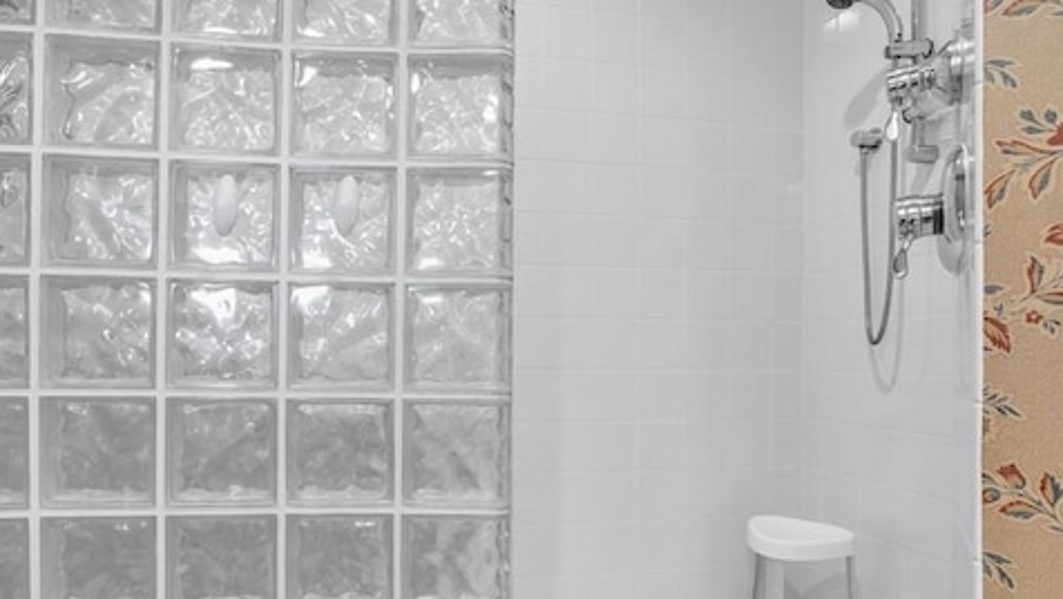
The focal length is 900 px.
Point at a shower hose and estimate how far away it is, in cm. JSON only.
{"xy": [865, 222], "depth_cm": 220.4}
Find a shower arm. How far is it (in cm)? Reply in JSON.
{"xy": [916, 25], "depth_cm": 200.2}
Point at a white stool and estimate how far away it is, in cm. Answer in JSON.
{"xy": [773, 586], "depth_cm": 206.1}
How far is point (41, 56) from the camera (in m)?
1.383
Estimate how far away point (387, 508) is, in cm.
144.9
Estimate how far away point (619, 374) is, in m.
2.363
